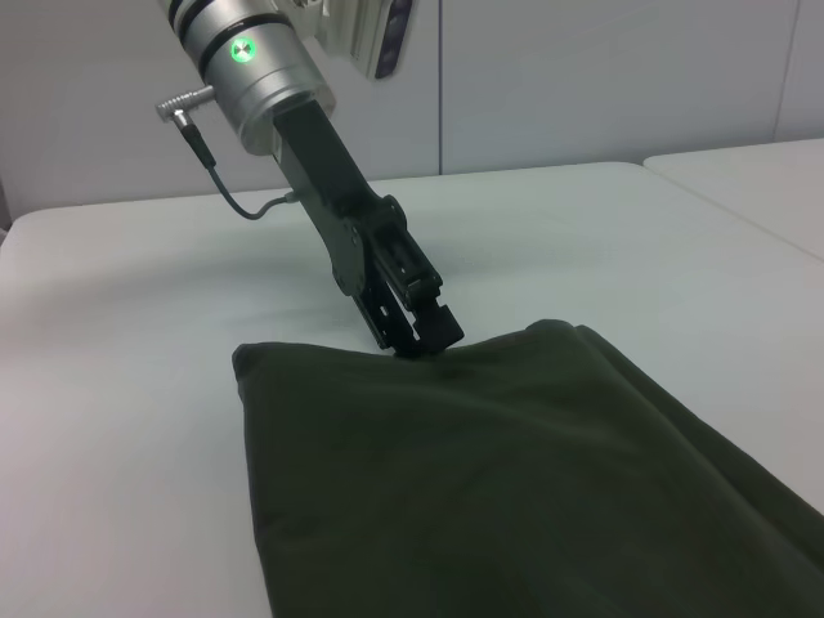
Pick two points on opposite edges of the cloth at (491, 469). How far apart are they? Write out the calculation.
Actual size ≈ 22.9 cm
Opposite edges: (249, 469), (762, 469)
Size in the image = 762 - 249 = 513 px
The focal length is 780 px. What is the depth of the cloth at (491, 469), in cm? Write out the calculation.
Depth = focal length * actual size / size in the image = 780 * 22.9 / 513 = 34.8 cm
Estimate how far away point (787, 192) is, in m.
0.712
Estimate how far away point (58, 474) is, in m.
0.363
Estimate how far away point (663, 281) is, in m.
0.545
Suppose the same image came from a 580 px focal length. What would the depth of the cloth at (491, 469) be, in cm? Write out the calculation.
Depth = focal length * actual size / size in the image = 580 * 22.9 / 513 = 25.9 cm
